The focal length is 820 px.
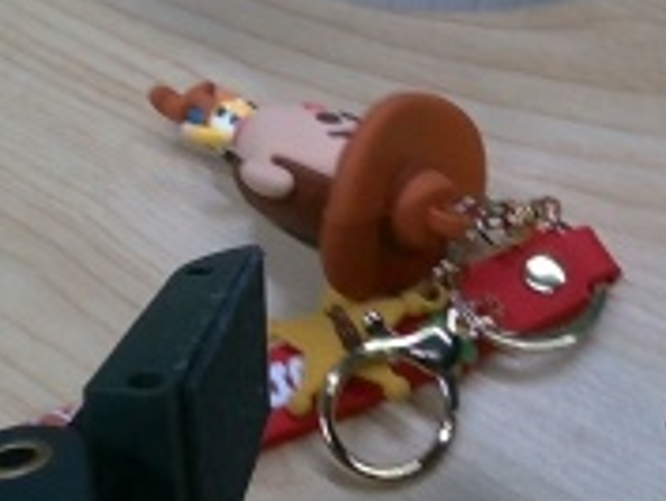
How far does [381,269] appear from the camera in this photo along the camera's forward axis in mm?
140

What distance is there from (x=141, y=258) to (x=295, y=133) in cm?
4.5

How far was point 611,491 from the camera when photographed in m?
0.130

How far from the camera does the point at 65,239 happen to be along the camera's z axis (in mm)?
170

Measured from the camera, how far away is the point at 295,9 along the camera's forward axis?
7.97 inches

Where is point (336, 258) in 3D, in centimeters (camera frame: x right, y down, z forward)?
(0.1, 0.1, 13.3)

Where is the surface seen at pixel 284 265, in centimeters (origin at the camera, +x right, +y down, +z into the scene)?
(-0.9, 0.3, 16.2)

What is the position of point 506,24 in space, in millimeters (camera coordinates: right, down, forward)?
(41, -53, 192)

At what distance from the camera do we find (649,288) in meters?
0.150

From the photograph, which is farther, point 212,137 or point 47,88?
point 47,88

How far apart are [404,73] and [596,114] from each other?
44mm

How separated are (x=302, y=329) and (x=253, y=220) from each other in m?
0.033

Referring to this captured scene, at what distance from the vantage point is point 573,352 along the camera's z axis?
14.5 centimetres

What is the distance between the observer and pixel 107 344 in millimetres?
156

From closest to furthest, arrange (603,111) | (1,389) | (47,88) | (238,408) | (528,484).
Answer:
(238,408) → (528,484) → (1,389) → (603,111) → (47,88)

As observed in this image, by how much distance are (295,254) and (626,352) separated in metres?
0.066

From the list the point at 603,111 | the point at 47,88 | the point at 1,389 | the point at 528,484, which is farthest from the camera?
the point at 47,88

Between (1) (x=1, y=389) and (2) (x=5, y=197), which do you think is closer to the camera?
(1) (x=1, y=389)

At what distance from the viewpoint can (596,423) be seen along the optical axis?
0.137 meters

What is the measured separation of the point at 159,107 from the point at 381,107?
6.3 cm

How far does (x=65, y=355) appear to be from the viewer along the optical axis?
0.511 ft

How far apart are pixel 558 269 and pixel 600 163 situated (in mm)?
34

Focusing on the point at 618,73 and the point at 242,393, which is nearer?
the point at 242,393
